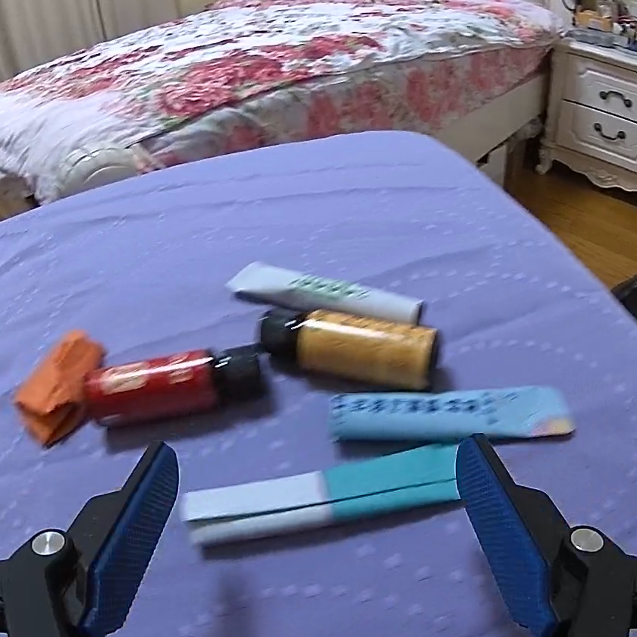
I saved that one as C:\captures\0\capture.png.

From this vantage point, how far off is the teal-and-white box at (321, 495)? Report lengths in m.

0.137 meters

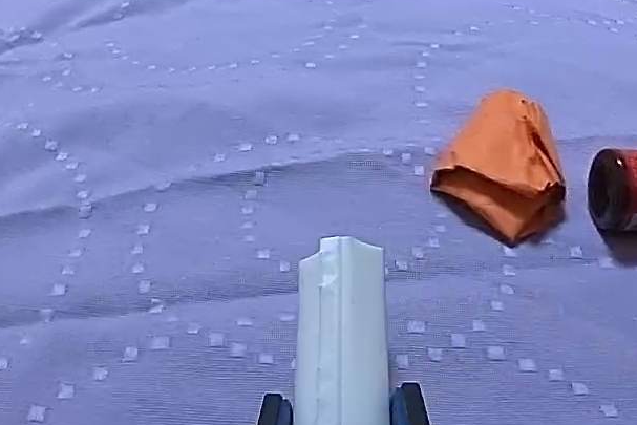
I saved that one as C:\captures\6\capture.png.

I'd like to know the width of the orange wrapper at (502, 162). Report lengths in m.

0.038 meters

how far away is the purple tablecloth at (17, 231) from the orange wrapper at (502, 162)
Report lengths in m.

0.143 meters

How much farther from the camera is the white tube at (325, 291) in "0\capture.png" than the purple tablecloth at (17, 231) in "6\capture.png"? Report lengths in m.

0.027 meters

